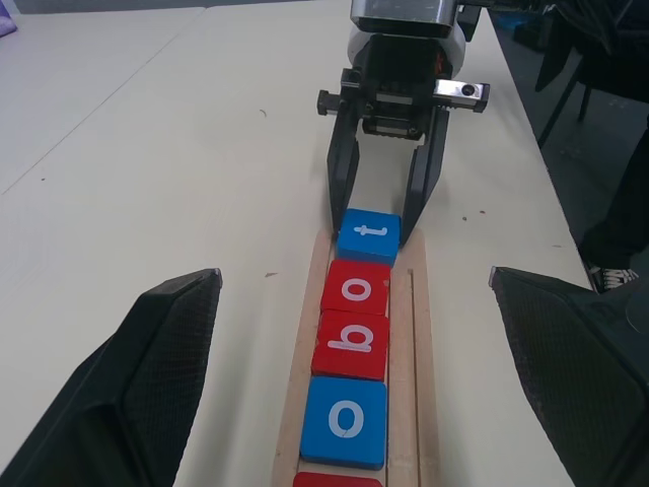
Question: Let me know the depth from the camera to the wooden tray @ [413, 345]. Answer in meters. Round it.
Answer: Depth: 0.18 meters.

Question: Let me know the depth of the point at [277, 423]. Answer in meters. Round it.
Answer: Depth: 0.16 meters.

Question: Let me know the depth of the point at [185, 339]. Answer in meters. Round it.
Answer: Depth: 0.08 meters.

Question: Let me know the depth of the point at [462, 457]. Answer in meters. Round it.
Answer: Depth: 0.15 meters.

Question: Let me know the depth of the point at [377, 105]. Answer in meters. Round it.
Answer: Depth: 0.22 meters.

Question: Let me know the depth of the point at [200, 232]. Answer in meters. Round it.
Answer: Depth: 0.24 meters.

